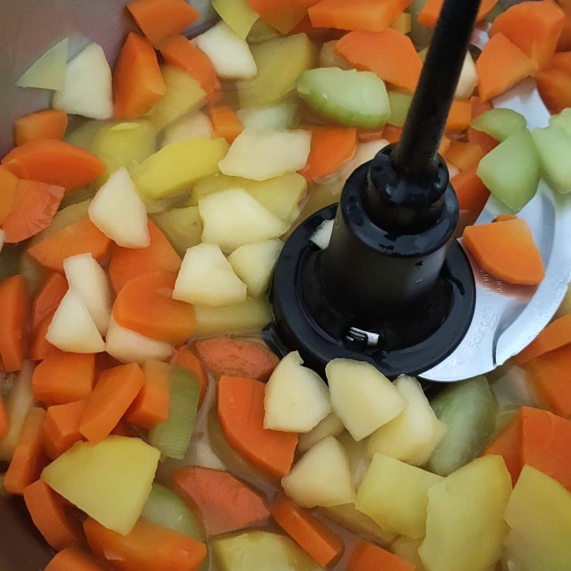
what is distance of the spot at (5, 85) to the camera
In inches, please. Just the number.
11.3
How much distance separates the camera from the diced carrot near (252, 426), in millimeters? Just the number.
262
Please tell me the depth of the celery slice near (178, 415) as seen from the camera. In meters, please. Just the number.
0.263
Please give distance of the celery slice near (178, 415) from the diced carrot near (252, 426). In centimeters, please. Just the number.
1.9
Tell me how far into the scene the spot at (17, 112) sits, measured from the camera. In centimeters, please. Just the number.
29.3
